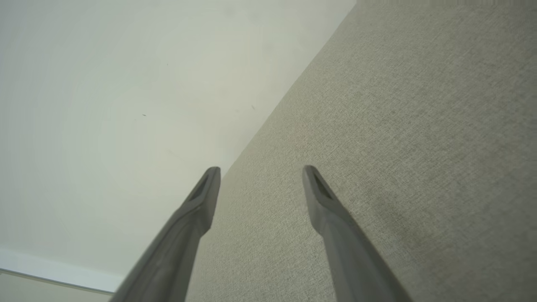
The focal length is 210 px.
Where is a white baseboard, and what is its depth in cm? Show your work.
Location: (50, 268)
Edges: (58, 283), (62, 262)
Apparent size = √((62 − 58)² + (283 − 262)²) = 21 px
Actual size ≈ 9.3 cm
Depth = focal length × actual size / apparent size = 210 × 9.3 / 21 = 93.0 cm
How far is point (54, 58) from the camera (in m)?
0.473
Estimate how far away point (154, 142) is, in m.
0.632
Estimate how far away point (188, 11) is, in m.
0.454
